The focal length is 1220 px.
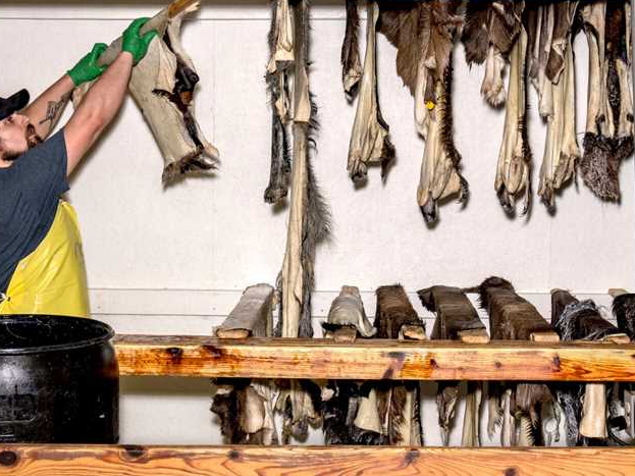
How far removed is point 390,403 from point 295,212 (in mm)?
825

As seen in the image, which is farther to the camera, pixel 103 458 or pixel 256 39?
pixel 256 39

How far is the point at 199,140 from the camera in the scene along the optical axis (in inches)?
193

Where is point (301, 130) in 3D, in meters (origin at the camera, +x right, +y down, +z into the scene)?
(-0.06, -0.42, 4.75)

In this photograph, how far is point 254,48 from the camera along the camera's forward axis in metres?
5.36

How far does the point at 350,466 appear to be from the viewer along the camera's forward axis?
278 centimetres

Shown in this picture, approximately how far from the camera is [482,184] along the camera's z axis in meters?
5.41

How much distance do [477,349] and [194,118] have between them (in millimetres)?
1621

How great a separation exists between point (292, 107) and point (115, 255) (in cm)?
121

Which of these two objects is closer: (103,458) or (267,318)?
(103,458)

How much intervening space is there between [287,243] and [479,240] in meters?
1.03

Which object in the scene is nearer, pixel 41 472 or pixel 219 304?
pixel 41 472

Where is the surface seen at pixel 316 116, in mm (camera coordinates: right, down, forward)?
(-5, -504, 5076)

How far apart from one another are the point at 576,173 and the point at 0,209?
2449mm

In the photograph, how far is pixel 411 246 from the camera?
5.42 meters

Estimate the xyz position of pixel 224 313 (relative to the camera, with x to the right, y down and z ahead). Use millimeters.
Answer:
(-416, 338, 5437)

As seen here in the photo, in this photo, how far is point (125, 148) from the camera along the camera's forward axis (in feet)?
17.7

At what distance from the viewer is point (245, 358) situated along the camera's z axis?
4029 millimetres

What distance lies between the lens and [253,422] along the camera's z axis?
4.67 m

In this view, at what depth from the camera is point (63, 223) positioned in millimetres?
4740

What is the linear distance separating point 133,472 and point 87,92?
7.84ft
